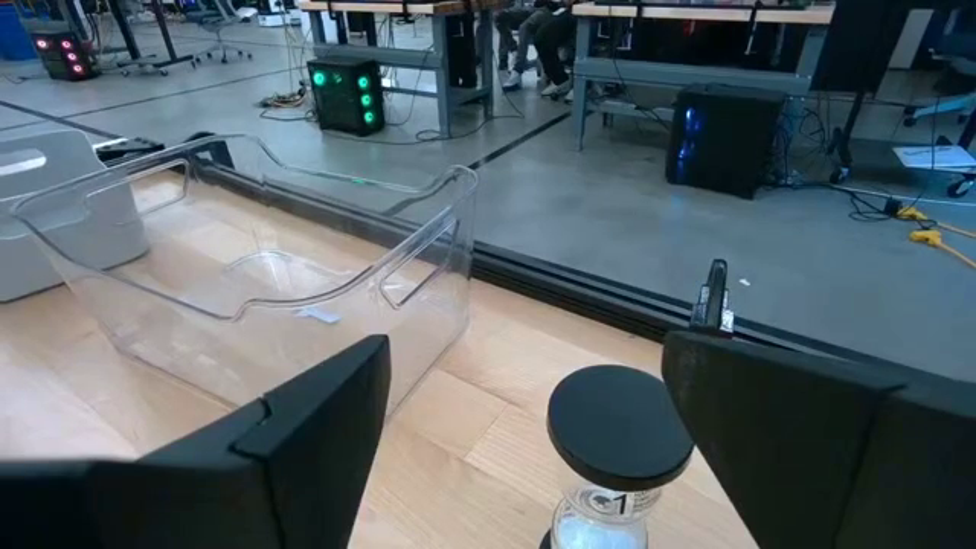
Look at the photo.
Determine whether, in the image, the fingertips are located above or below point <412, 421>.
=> above
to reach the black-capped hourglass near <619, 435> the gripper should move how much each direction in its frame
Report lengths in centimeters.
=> 3.0 to the right, then 4.4 down, then 2.8 forward
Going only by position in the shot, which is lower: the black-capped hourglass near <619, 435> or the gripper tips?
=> the black-capped hourglass near <619, 435>
